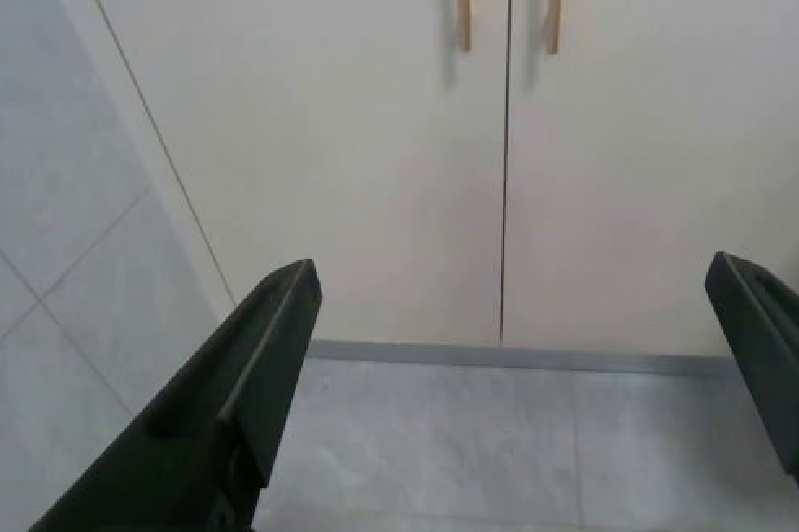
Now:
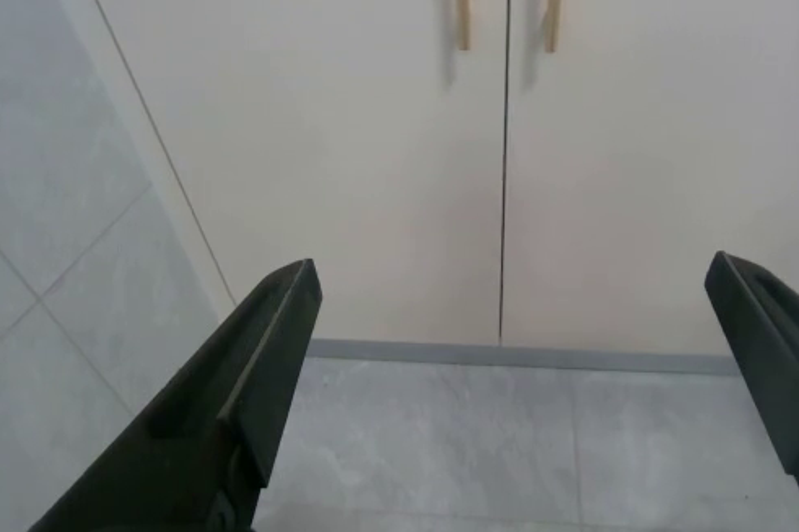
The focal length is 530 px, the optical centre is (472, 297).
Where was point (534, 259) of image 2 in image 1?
[535, 260]
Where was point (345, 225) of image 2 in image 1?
[346, 226]
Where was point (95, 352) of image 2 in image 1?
[95, 353]
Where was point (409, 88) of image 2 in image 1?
[410, 89]
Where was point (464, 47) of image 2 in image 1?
[465, 49]
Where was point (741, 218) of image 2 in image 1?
[742, 220]
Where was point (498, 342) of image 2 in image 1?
[499, 343]
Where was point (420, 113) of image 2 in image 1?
[421, 114]
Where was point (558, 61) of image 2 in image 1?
[560, 62]
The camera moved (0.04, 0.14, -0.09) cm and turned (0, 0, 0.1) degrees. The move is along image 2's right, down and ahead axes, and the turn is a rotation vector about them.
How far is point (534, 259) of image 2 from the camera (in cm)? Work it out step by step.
Same point in image 1: (535, 260)
Lens distortion: small
With the camera's turn undone = (535, 260) rotated by (0, 0, -0.1) degrees = (535, 260)
Parallax in x = 535 - 534 = 1 px, too small to triangulate
Depth ≈ 70.2 cm
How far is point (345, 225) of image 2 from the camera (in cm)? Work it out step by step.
Same point in image 1: (346, 226)
Lens distortion: small
With the camera's turn undone = (346, 226) rotated by (0, 0, -0.1) degrees = (346, 226)
Parallax in x = 346 - 345 = 1 px, too small to triangulate
Depth ≈ 67.4 cm
